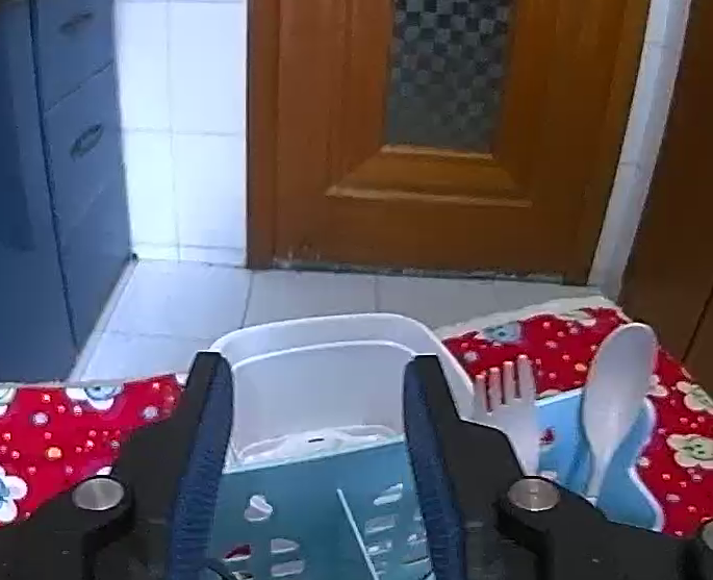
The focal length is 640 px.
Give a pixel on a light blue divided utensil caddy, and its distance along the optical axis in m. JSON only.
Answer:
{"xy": [337, 545], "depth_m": 0.246}

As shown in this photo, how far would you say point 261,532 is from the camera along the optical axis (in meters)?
0.232

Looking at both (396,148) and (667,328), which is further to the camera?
(396,148)

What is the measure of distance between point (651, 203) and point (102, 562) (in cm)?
143.8

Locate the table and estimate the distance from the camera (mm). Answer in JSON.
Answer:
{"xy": [4, 430], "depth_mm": 367}

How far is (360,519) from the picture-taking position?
0.246m

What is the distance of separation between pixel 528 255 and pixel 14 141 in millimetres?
1191

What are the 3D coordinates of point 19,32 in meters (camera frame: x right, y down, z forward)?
(-0.501, -0.369, 0.803)

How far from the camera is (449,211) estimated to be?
1499mm

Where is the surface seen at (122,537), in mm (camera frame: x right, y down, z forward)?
(-29, 32, 73)

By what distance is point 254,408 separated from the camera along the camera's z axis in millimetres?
373

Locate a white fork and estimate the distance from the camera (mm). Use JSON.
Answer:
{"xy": [509, 399], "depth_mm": 234}

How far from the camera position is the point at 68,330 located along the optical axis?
1.160 metres

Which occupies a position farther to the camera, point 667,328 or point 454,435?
point 667,328

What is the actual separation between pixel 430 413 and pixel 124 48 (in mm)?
1382

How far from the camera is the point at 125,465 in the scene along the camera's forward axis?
0.086 metres

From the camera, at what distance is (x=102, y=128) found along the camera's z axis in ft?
4.059

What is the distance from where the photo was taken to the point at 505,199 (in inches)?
58.41

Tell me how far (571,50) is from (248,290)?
0.924 meters

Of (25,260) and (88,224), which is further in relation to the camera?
(88,224)

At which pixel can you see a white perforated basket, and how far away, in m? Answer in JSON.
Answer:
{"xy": [316, 357], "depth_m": 0.375}
